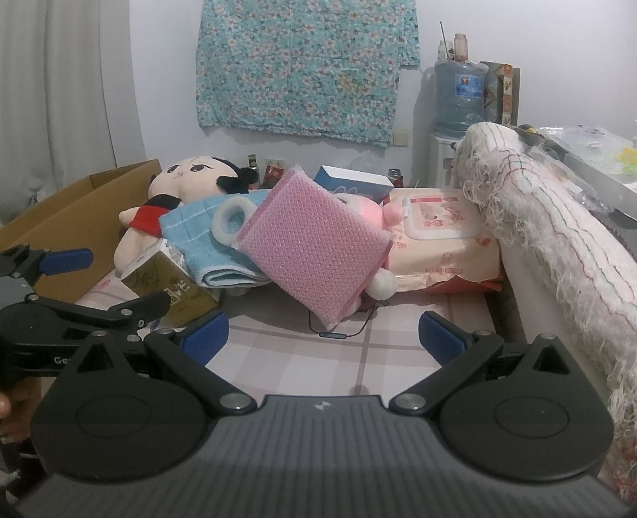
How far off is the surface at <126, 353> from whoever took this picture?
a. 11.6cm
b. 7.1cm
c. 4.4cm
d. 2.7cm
b. 7.1cm

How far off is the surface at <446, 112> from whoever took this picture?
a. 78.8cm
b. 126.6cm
b. 126.6cm

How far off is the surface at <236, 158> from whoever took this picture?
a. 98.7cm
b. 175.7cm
b. 175.7cm

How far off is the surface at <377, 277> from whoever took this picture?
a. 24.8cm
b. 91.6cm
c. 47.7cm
a. 24.8cm

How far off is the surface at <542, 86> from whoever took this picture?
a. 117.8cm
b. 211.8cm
a. 117.8cm

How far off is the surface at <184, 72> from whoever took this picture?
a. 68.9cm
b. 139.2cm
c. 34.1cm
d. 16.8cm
b. 139.2cm

